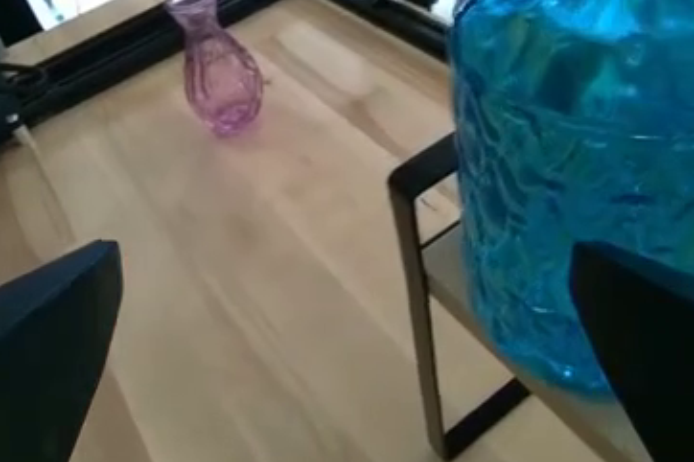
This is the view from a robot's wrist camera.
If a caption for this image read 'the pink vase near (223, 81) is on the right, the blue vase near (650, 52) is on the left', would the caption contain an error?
Yes.
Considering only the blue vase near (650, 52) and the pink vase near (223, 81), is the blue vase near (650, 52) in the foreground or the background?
The foreground.
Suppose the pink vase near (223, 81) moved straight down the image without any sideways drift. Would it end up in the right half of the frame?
No.
